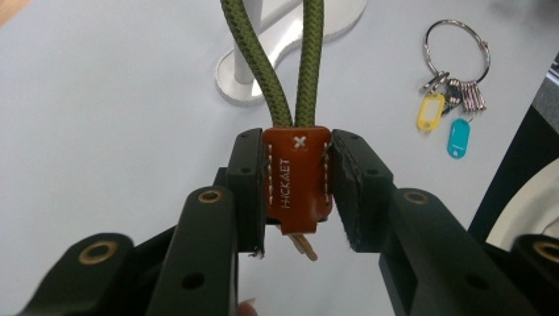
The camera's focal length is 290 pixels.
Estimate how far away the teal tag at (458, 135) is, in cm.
32.8
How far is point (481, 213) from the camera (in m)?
0.387
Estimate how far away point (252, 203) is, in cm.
7.7
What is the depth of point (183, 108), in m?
0.286
